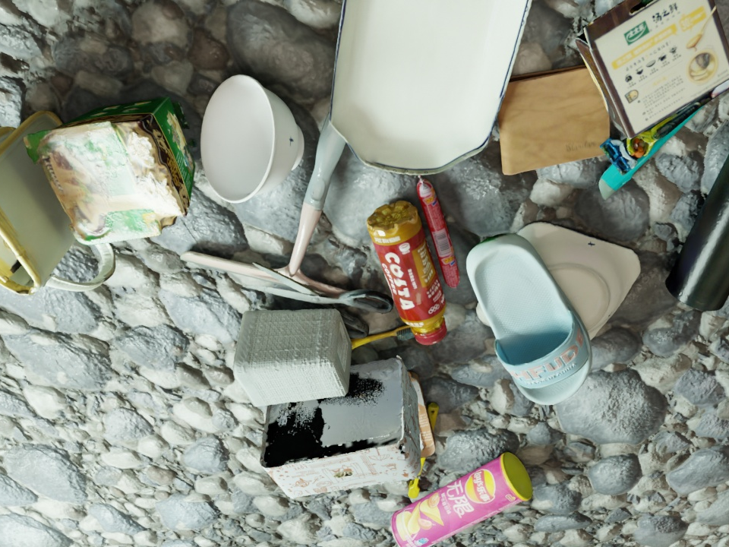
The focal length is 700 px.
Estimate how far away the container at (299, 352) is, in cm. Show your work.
Opposite edges: (233, 358), (350, 358)
Physical size: about 13.7 cm
Size in the image = 350 - 233 = 117 px
Distance = focal length * physical size / size in the image = 700 * 13.7 / 117 = 82.0 cm
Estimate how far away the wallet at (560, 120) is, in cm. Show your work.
Opposite edges: (498, 128), (606, 110)
Physical size: about 11.0 cm
Size in the image = sqrt((606 - 498)^2 + (128 - 110)^2) = 109 px
Distance = focal length * physical size / size in the image = 700 * 11.0 / 109 = 70.6 cm
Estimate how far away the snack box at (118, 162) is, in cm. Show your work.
Opposite edges: (26, 152), (184, 118)
Physical size: about 15.4 cm
Size in the image = sqrt((184 - 26)^2 + (152 - 118)^2) = 162 px
Distance = focal length * physical size / size in the image = 700 * 15.4 / 162 = 66.5 cm
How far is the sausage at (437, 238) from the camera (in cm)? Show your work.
Opposite edges: (421, 176), (456, 287)
Physical size: about 12.9 cm
Size in the image = sqrt((456 - 421)^2 + (287 - 176)^2) = 116 px
Distance = focal length * physical size / size in the image = 700 * 12.9 / 116 = 77.8 cm
